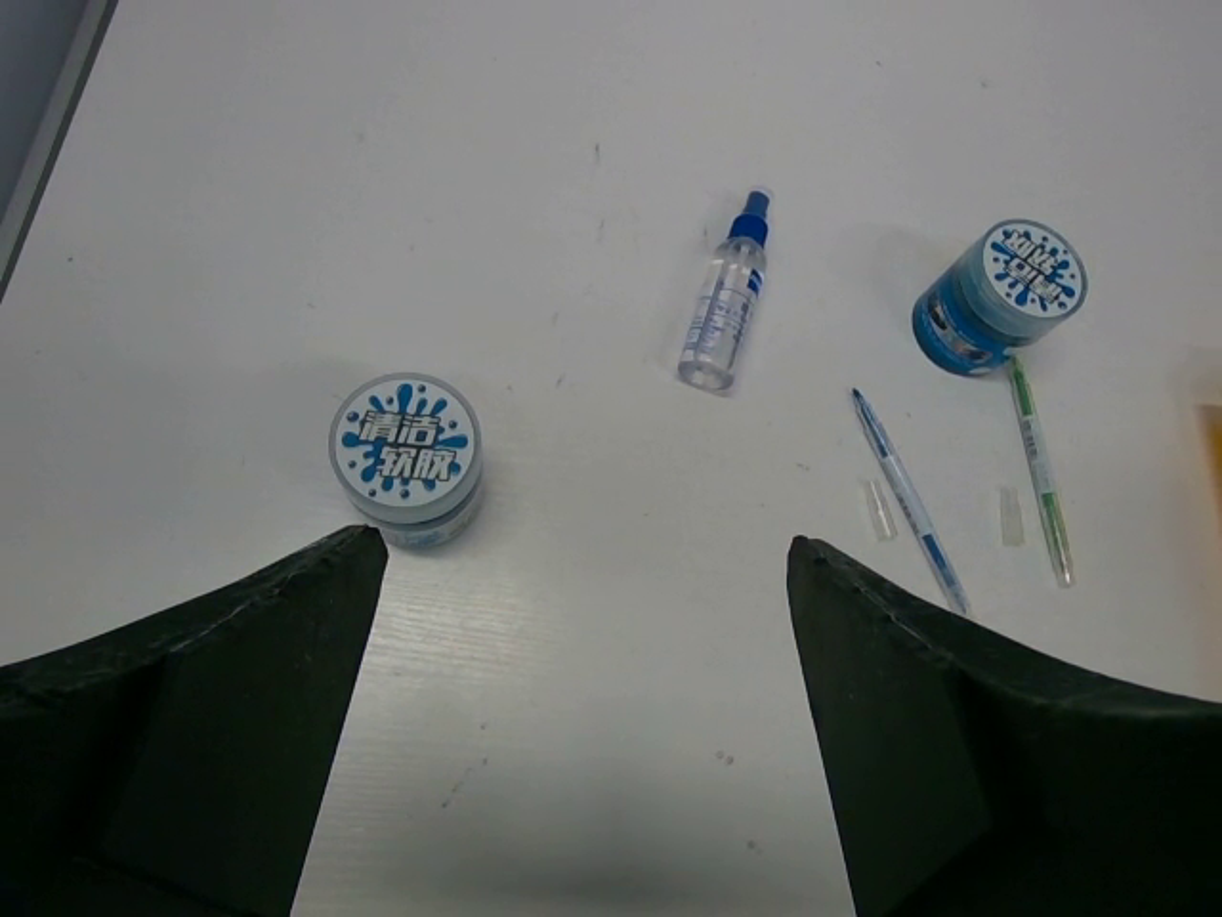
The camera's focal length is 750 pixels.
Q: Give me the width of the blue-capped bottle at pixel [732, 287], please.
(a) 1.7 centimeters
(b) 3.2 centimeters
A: (b) 3.2 centimeters
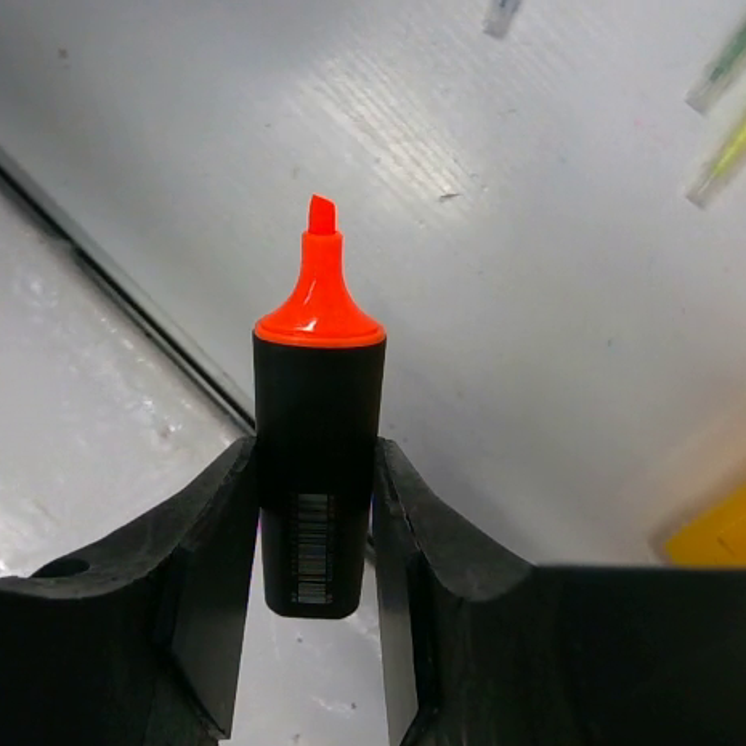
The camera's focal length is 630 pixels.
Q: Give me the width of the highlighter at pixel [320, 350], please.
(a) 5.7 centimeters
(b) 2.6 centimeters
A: (b) 2.6 centimeters
